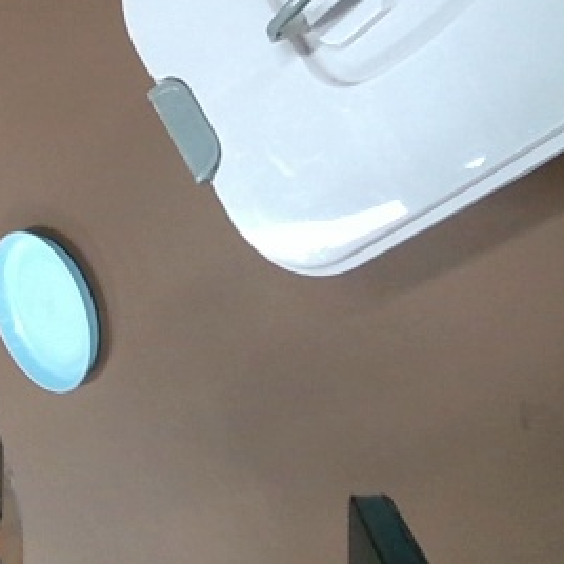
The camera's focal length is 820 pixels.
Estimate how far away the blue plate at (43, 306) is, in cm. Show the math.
Physical size ≈ 18.4 cm
Edge pixels: (18, 233), (71, 390)
Size in the image = sqrt((71 - 18)^2 + (390 - 233)^2) = 166 px
Distance = focal length * physical size / size in the image = 820 * 18.4 / 166 = 90.9 cm
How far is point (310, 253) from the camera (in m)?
0.44
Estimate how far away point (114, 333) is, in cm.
84.6
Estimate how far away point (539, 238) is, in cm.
50.8
